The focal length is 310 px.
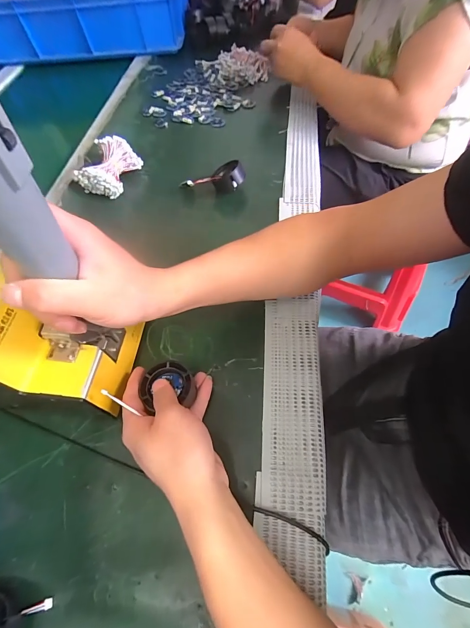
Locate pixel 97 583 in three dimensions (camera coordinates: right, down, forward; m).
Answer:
(-0.115, 0.225, 0.251)

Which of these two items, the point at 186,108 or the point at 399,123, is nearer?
the point at 399,123

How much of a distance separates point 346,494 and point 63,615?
34.3 cm

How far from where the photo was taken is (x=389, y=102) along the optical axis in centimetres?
49.6

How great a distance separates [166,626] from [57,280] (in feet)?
0.89

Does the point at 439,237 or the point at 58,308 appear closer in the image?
the point at 58,308

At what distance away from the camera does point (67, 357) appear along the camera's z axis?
10.73 inches

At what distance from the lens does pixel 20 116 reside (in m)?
0.95

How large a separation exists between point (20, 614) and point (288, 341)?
1.098 ft

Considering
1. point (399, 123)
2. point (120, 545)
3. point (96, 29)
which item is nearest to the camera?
point (120, 545)

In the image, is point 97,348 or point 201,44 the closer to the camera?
point 97,348

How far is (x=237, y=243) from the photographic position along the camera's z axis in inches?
12.42

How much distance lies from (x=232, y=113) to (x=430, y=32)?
13.85 inches

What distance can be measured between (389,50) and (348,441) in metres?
0.66

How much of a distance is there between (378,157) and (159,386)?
2.214 feet

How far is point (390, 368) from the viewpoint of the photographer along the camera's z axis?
1.522 ft

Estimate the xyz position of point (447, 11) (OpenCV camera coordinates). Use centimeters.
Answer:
(29.8, -42.1, 43.3)

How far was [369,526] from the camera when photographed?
0.39m

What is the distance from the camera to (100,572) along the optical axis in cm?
25.4

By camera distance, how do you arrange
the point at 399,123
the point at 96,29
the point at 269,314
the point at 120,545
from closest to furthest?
the point at 120,545, the point at 269,314, the point at 399,123, the point at 96,29

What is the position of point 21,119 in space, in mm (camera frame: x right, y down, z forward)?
(-650, -590, 964)

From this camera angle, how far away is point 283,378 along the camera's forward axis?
335mm

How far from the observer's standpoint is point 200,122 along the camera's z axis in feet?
2.08
